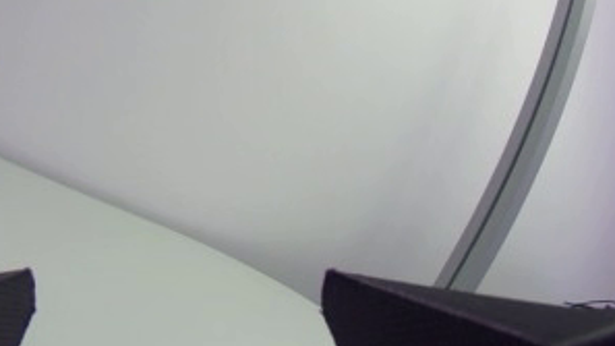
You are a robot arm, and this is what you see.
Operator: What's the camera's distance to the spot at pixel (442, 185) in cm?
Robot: 95.0 cm
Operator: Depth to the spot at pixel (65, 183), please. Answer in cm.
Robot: 72.6 cm
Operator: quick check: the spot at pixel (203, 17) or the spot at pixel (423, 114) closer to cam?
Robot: the spot at pixel (203, 17)
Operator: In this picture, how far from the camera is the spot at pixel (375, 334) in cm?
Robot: 8.5 cm
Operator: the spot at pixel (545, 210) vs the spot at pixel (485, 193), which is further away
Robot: the spot at pixel (545, 210)
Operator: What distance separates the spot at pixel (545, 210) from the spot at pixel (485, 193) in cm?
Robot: 42.3 cm
